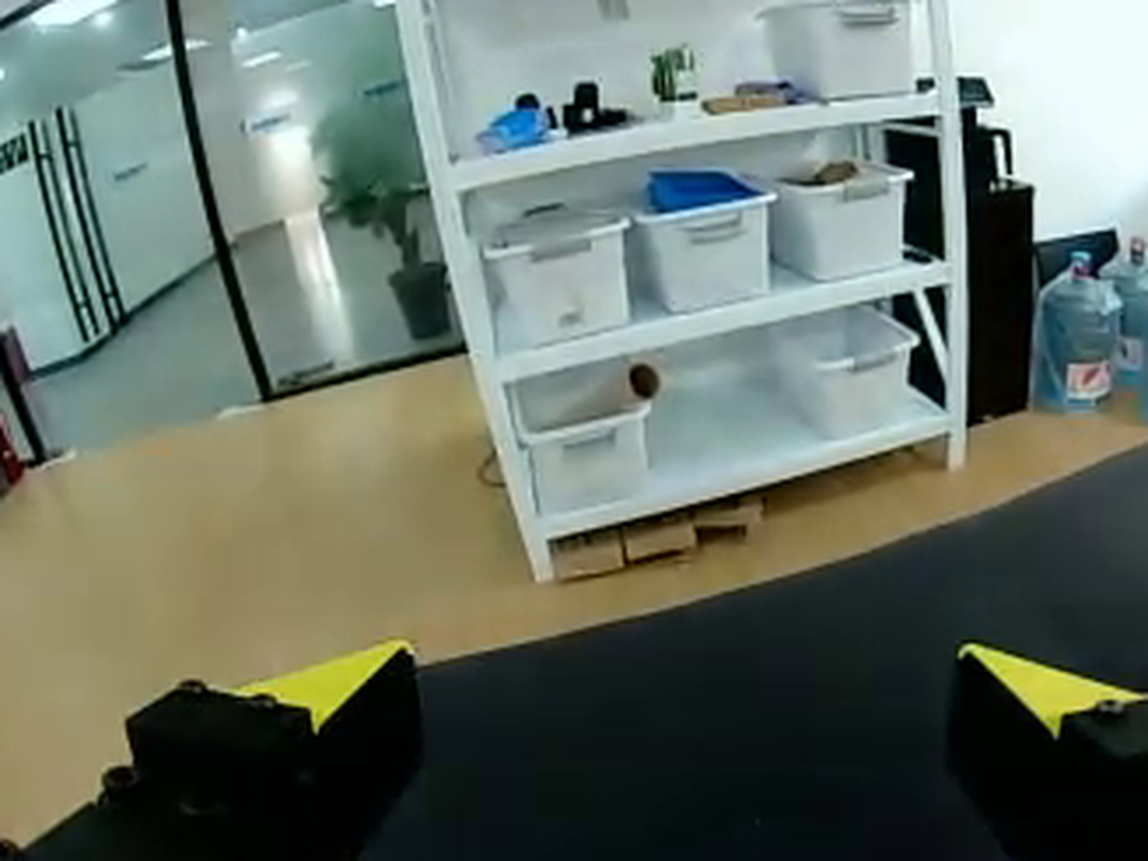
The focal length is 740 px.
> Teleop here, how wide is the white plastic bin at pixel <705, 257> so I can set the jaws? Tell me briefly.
About 0.268 metres across.
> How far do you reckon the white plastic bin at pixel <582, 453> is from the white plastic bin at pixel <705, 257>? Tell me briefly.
Roughly 0.514 metres in a straight line.
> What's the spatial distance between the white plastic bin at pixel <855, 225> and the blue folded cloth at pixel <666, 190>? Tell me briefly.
approx 0.444 metres
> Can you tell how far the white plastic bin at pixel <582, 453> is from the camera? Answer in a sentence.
The camera is 1.645 metres from the white plastic bin at pixel <582, 453>.
